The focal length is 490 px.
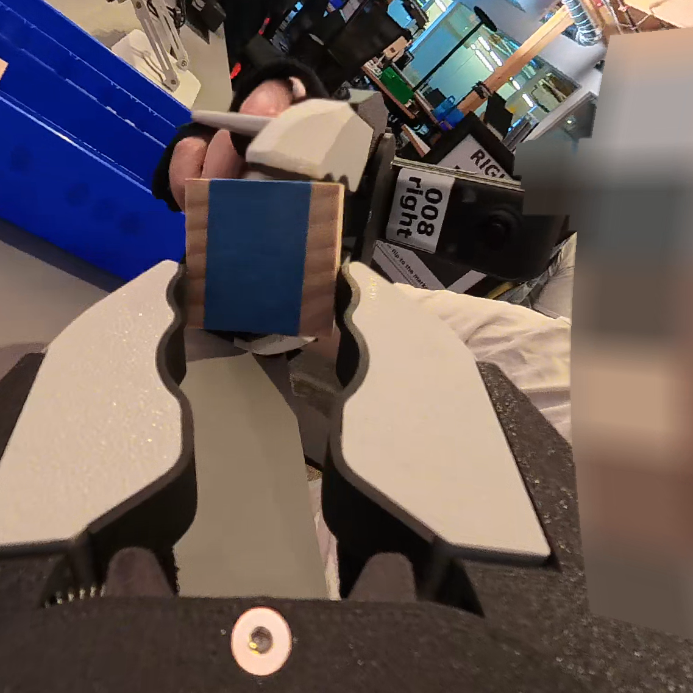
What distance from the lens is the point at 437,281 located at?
0.90 m

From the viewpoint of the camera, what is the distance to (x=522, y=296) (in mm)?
1133

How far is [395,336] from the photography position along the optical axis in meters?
0.10

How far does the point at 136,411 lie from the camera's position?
77mm

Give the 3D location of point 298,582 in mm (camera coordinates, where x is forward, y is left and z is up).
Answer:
(402, 40, -180)

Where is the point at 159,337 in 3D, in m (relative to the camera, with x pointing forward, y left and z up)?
(0.093, 0.037, 0.002)

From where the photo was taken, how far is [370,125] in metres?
0.19

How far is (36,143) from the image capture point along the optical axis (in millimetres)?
306

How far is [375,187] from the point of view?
0.22m

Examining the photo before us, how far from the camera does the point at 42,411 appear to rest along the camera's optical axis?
0.244 feet

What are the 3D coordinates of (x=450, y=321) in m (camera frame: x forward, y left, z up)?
(0.482, -0.093, 0.028)

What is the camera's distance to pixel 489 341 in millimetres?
466
